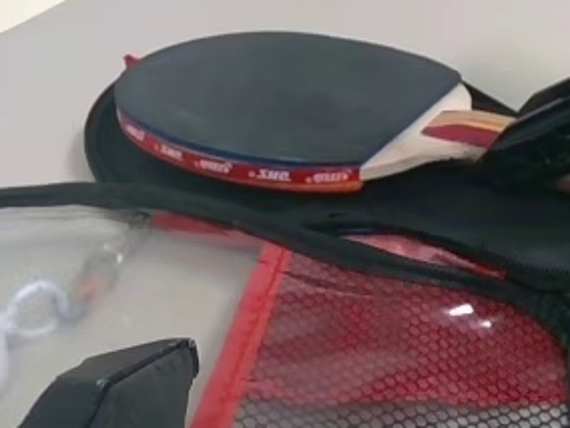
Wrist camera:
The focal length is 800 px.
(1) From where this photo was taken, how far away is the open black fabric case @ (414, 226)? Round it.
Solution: Looks like 0.30m.
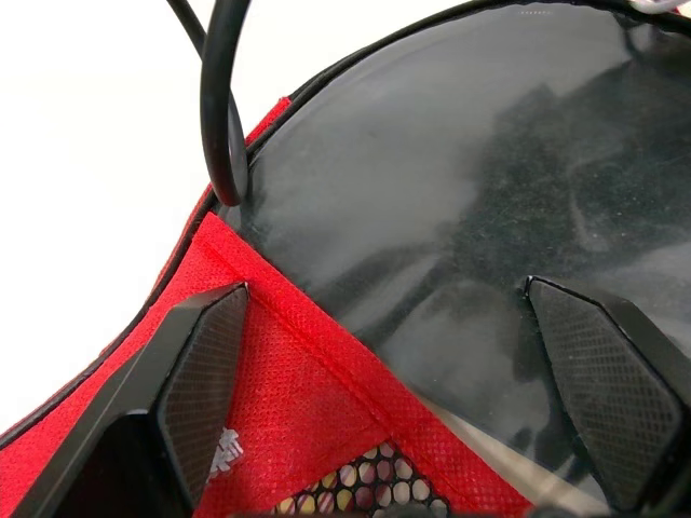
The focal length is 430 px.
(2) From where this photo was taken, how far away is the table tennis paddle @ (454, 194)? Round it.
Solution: Looks like 0.11m.
